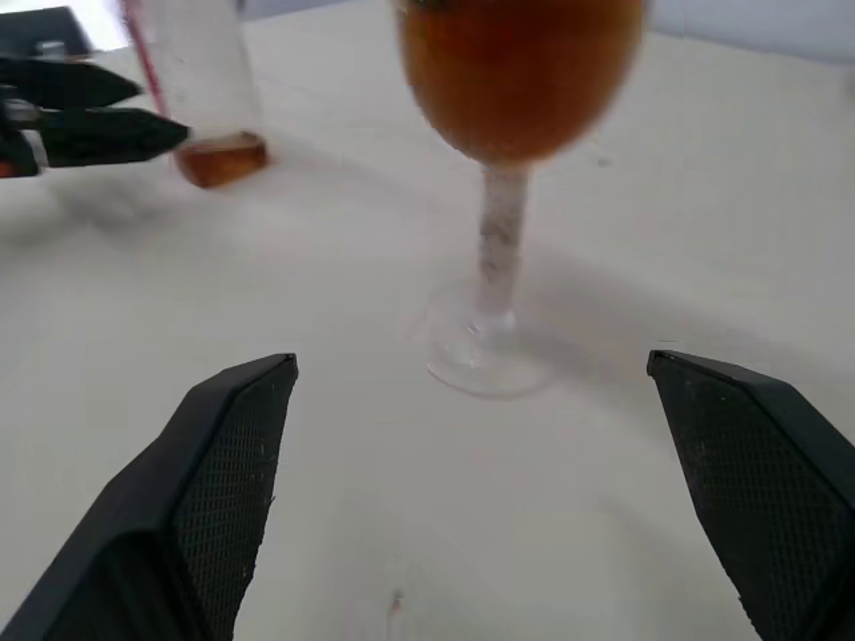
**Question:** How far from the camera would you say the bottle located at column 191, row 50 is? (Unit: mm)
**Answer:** about 306 mm

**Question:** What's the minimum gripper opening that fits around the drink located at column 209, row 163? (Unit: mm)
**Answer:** about 27 mm

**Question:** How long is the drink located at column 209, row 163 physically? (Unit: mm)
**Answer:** about 57 mm

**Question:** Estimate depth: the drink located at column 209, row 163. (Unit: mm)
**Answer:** about 339 mm

